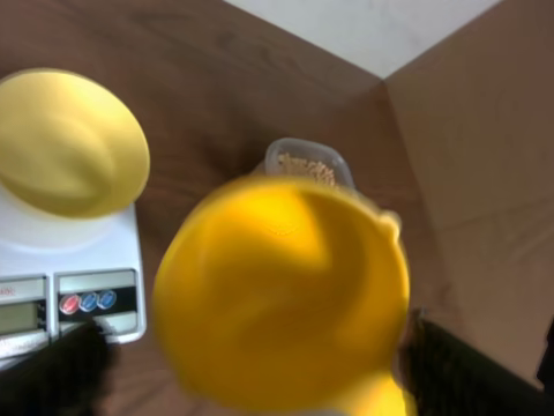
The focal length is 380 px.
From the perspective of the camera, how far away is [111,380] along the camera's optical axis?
12.24 inches

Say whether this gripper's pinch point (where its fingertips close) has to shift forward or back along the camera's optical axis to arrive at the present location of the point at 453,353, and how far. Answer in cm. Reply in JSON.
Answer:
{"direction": "back", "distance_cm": 1.7}

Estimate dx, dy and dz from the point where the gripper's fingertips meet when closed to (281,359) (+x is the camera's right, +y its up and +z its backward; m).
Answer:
(0.006, -0.012, -0.019)

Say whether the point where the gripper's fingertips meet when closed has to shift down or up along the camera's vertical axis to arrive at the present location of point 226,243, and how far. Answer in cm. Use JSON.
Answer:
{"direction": "up", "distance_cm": 2.3}

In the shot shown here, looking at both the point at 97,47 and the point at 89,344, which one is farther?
the point at 97,47

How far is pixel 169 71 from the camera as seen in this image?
472mm

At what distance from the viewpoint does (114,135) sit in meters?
0.32

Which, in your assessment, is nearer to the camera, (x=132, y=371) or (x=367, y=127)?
(x=132, y=371)

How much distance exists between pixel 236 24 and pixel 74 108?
0.39m

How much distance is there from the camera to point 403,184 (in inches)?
34.13

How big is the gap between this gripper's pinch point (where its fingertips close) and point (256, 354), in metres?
0.02

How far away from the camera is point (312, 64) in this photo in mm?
748

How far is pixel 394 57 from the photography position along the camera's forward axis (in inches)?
35.99

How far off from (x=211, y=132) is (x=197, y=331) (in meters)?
0.41

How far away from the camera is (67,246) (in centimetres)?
29.4

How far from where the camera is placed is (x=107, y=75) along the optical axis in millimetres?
405

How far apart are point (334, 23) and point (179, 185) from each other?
0.51 meters

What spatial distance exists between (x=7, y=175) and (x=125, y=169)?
0.281 feet

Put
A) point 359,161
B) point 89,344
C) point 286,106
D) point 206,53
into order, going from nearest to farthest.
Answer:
point 89,344 < point 206,53 < point 286,106 < point 359,161

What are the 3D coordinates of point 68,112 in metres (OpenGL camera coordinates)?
(-0.170, 0.078, -0.297)

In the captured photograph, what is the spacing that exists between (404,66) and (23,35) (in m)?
0.85

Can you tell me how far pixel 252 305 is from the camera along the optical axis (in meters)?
0.12

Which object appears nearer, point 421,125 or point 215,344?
point 215,344

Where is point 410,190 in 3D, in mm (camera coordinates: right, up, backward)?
(309, 42, -886)

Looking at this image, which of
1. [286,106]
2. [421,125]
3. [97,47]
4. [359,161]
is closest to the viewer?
[97,47]

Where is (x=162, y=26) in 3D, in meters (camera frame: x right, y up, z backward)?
(-0.153, 0.241, -0.489)

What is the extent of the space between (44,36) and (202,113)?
0.19 metres
